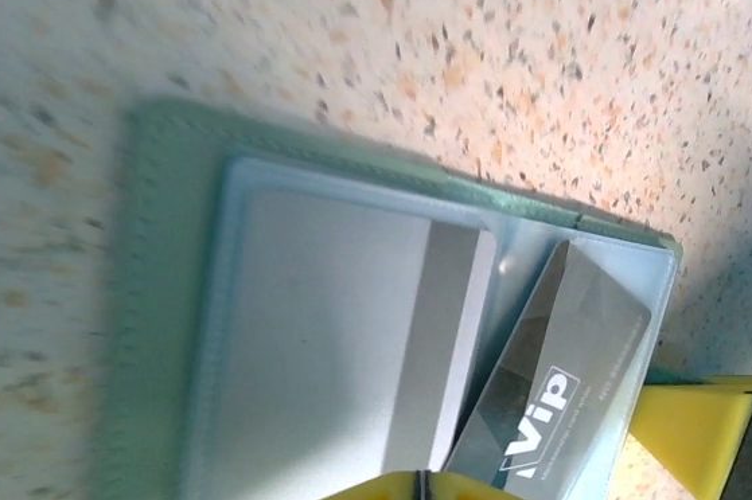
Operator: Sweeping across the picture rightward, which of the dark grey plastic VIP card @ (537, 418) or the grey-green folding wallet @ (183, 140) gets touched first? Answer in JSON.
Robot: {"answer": "the grey-green folding wallet"}
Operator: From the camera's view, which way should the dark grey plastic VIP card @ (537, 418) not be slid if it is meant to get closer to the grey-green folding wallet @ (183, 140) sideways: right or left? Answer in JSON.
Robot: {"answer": "right"}
